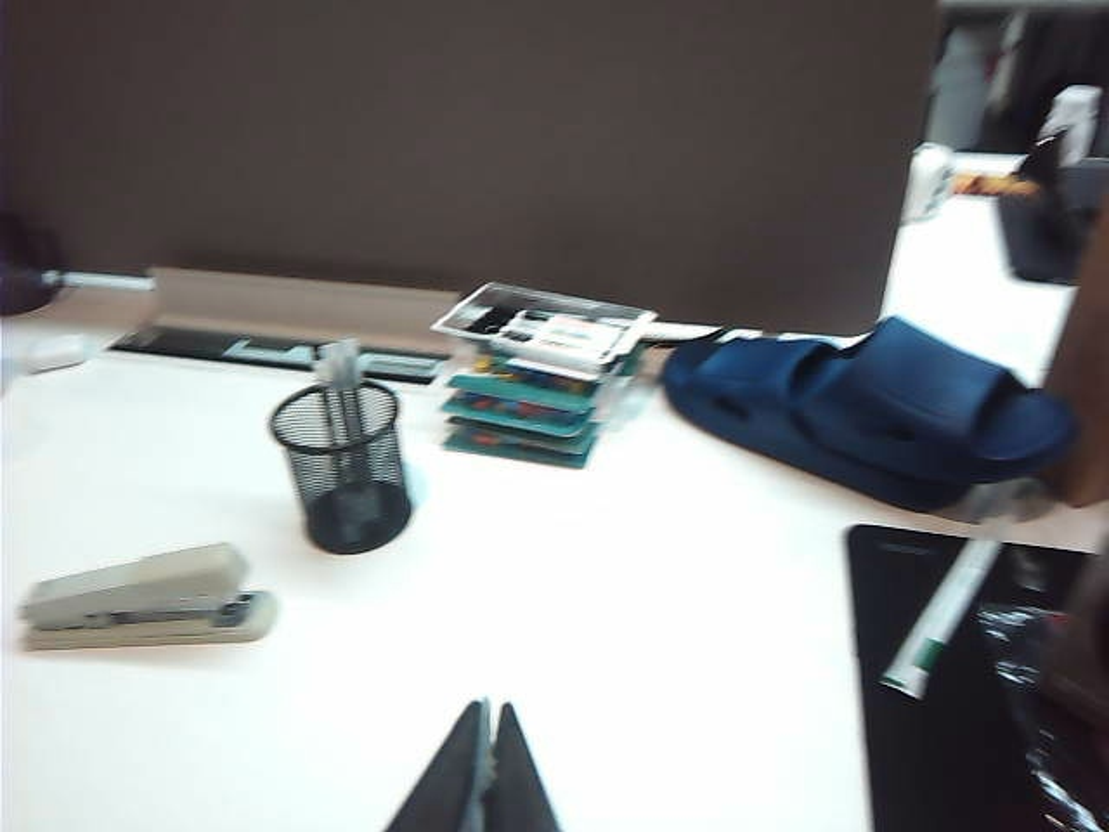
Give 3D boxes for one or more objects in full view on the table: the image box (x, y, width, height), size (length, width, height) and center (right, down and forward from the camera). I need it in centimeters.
1. beige stapler: [21, 544, 255, 106]; [15.7, 3.1, 6.0]; [-26.7, 11.7, 51.3] cm

